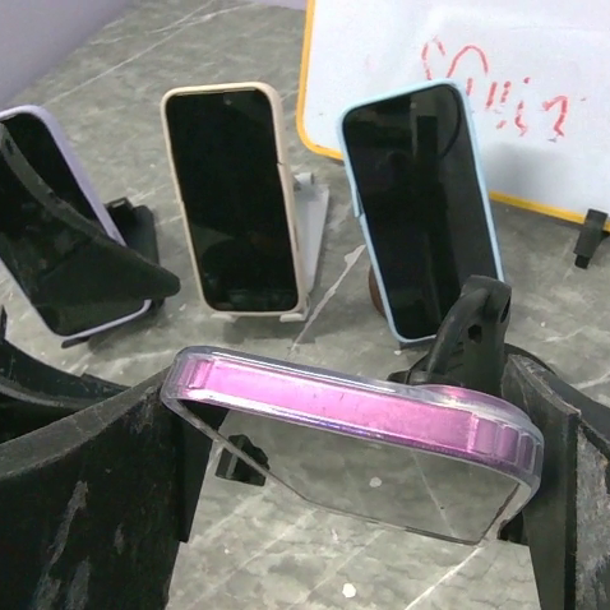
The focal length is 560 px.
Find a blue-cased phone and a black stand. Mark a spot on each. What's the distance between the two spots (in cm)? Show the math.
Blue-cased phone: pixel (409, 141), depth ~ 31.1 cm
Black stand: pixel (592, 230), depth ~ 36.1 cm
Gap in the image plane ~ 13.0 cm
Depth gap = 36.1 - 31.1 = 5.0 cm
Total distance = sqrt(gap in the image plane**2 + depth gap**2) = sqrt(13.0**2 + 5.0**2) = 13.9 cm
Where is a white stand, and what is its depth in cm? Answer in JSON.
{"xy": [310, 192], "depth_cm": 45.2}
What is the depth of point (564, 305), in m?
0.370
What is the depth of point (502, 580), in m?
0.287
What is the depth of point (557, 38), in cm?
35.3
